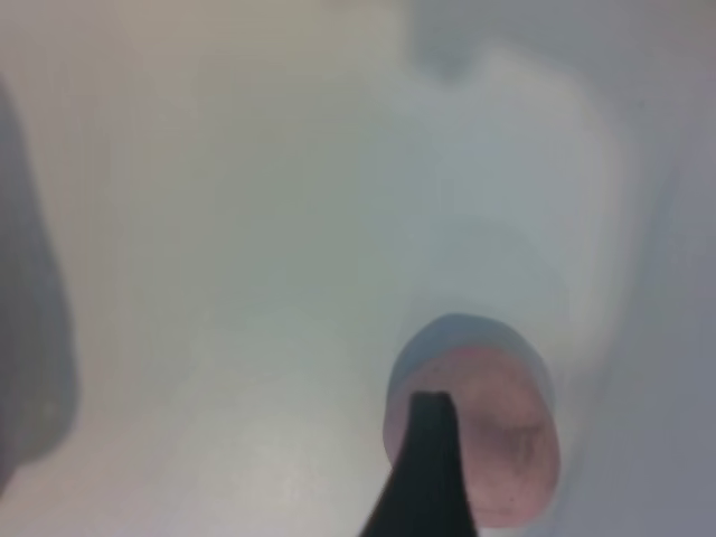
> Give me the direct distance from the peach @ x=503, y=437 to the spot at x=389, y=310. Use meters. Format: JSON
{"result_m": 0.066}
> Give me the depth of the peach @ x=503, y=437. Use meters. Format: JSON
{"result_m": 0.215}
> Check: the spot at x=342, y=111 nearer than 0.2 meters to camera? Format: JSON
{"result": false}
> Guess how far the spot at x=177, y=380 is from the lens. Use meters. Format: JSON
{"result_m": 0.242}
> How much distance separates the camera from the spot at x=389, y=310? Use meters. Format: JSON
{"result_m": 0.240}
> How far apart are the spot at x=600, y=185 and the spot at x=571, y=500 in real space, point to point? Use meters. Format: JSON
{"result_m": 0.132}
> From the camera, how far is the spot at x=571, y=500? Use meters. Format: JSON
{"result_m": 0.243}
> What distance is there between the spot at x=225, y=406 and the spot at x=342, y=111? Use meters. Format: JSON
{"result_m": 0.133}
